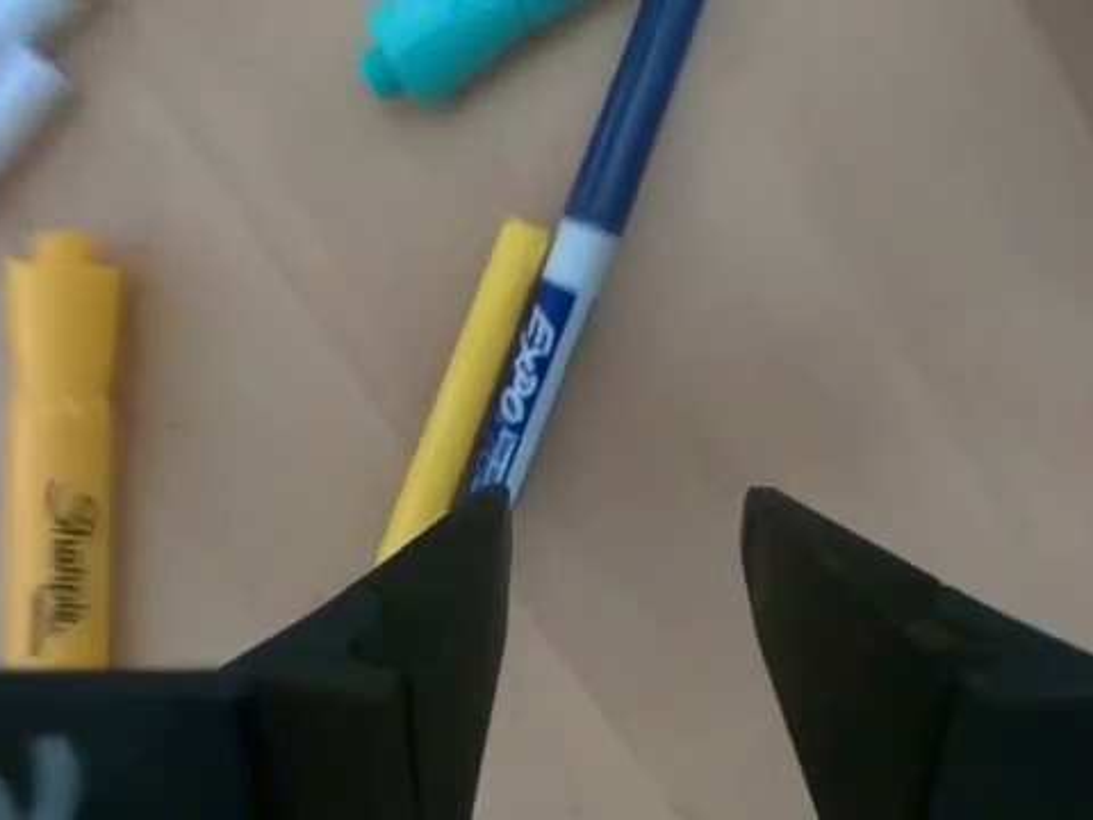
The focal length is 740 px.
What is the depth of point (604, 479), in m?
0.148
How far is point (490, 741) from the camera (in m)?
0.159
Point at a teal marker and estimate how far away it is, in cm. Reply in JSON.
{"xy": [440, 37], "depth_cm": 12.1}
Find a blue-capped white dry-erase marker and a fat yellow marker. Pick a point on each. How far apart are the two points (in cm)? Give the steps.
Blue-capped white dry-erase marker: pixel (613, 169), depth ~ 13.0 cm
Fat yellow marker: pixel (67, 297), depth ~ 13.2 cm
Difference in the image plane ~ 10.1 cm
Depth difference = 13.2 - 13.0 = 0.2 cm
Straight-line distance = sqrt(difference in the image plane**2 + depth difference**2) = sqrt(10.1**2 + 0.2**2) = 10.1 cm
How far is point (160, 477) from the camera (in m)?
0.151
